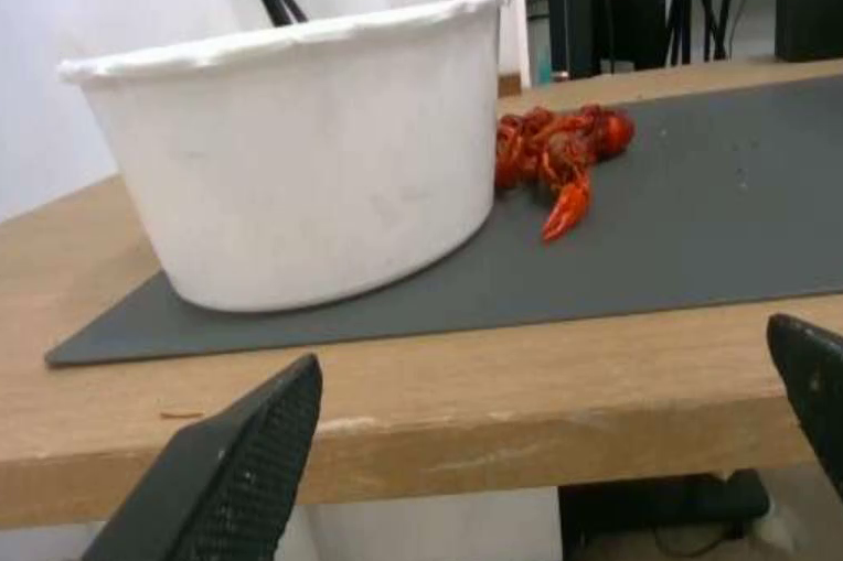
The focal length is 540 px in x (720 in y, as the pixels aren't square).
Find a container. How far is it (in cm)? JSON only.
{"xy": [307, 161], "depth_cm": 21.4}
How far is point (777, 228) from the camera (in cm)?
25.2
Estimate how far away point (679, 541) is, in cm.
114.2
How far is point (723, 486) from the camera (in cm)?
116.8
